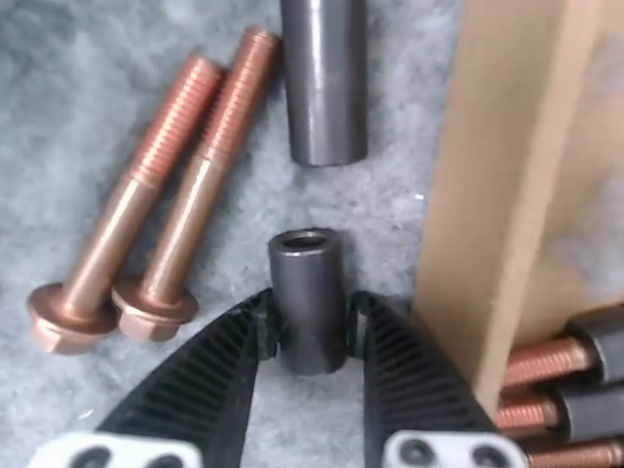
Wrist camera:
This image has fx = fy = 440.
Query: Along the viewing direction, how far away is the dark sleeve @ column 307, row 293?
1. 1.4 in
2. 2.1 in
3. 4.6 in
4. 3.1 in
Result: 3.
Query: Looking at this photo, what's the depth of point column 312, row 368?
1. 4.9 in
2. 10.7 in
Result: 1.
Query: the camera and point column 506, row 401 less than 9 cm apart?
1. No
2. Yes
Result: 1.
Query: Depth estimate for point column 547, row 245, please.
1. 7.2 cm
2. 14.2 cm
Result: 2.
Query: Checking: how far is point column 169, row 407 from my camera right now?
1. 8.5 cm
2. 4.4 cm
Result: 1.
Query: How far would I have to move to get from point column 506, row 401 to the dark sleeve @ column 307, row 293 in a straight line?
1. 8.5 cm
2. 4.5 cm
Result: 1.
